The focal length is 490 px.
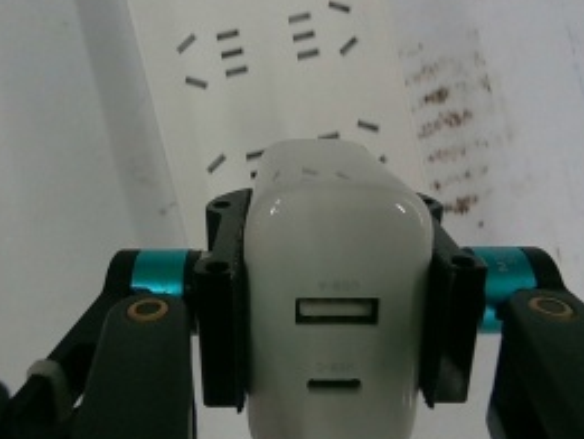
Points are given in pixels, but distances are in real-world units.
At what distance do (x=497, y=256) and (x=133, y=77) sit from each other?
0.153 m

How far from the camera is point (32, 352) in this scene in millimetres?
193

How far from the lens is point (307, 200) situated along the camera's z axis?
7.6 centimetres

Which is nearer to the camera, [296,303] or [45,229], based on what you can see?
[296,303]

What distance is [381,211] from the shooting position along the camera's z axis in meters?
0.077

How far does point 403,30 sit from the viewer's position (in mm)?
195

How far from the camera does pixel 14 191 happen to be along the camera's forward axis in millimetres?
187

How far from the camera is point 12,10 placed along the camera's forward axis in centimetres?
18.2

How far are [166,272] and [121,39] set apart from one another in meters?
0.137

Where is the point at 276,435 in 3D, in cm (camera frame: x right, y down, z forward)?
(-0.3, 3.9, 8.9)

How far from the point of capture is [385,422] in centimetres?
8.8

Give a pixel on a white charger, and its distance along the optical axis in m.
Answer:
(336,305), 0.081 m

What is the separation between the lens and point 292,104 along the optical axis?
0.165m

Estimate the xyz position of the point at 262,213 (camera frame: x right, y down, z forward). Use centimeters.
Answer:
(-0.5, -0.1, 7.7)

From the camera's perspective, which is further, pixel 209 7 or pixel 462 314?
pixel 209 7

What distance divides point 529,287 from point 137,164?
0.150 metres

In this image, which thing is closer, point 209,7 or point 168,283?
point 168,283

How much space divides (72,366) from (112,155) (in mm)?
135
